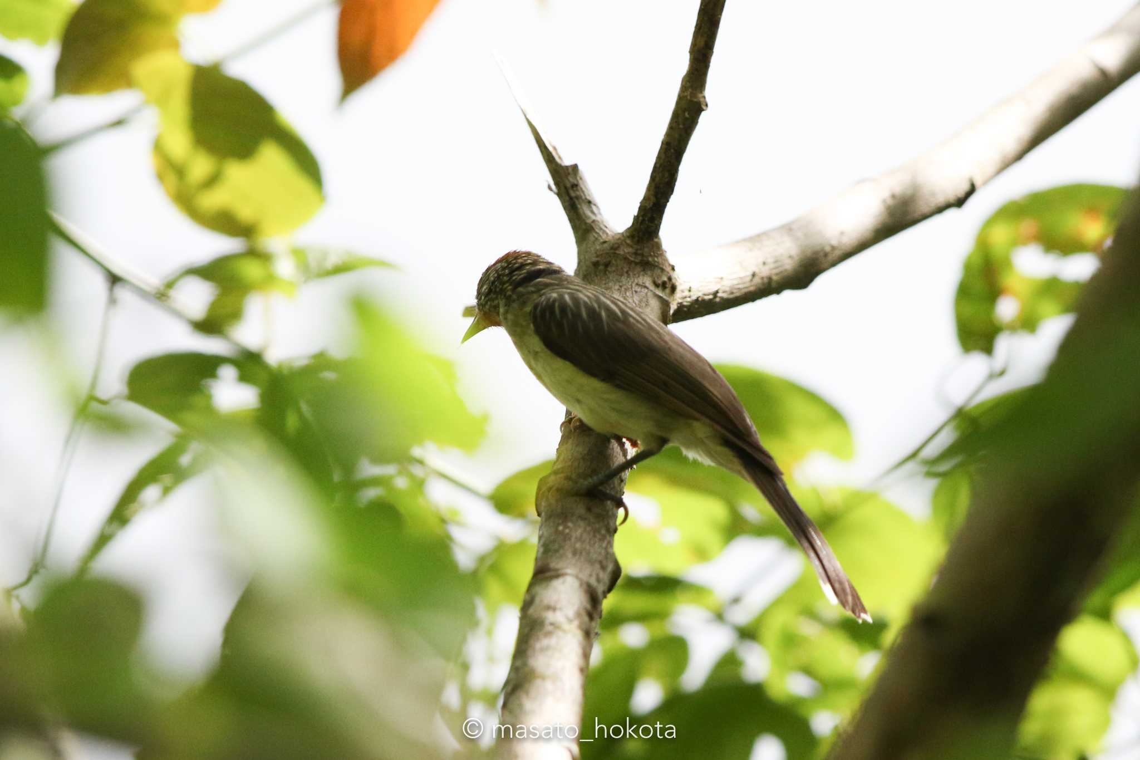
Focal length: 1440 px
Tip to tip, the bird measures about 18.3 centimetres.
The true width of the bird is 6.4 centimetres.
In camera coordinates, the bird has a depth of 51.1 centimetres.
